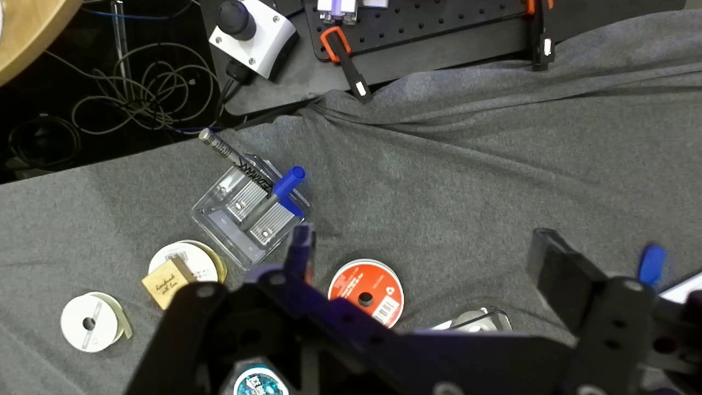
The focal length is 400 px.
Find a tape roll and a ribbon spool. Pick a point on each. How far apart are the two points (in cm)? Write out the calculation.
Tape roll: pixel (198, 262), depth: about 57.0 cm
Ribbon spool: pixel (94, 319), depth: about 59.6 cm
Difference across the image: about 18.7 cm
Depth difference = 59.6 - 57.0 = 2.6 cm
Distance = sqrt(difference across the image^2 + depth difference^2) = sqrt(18.7^2 + 2.6^2) = 18.9 cm
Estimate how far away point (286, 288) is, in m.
0.111
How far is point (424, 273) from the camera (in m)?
0.558
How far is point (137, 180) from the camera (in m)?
0.589
